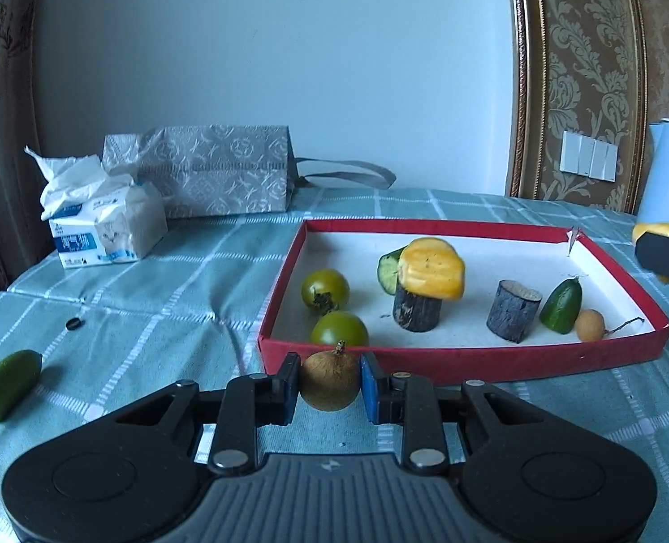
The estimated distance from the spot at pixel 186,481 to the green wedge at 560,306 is 255 mm.
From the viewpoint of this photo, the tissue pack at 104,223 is 303 mm away.
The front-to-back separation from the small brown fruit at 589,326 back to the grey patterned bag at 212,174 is 231 mm.
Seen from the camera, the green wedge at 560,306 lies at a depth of 209 mm.
